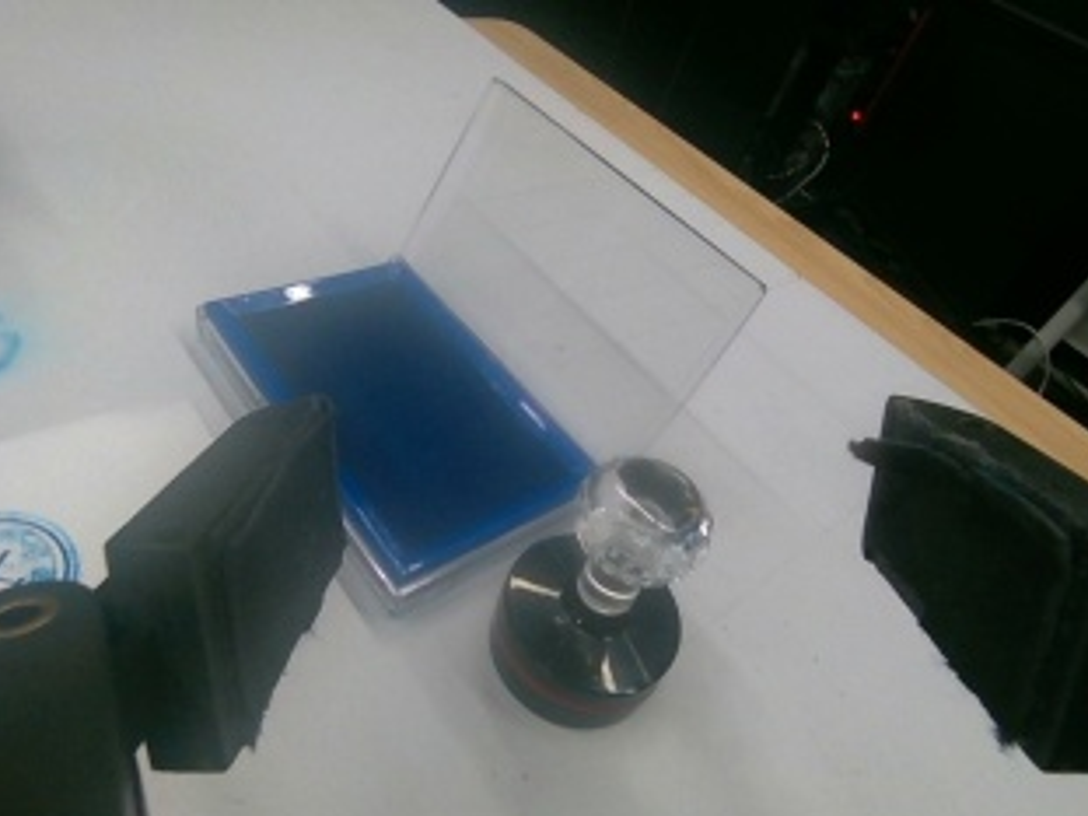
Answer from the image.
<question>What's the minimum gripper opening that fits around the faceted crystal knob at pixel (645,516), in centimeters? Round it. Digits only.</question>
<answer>3</answer>
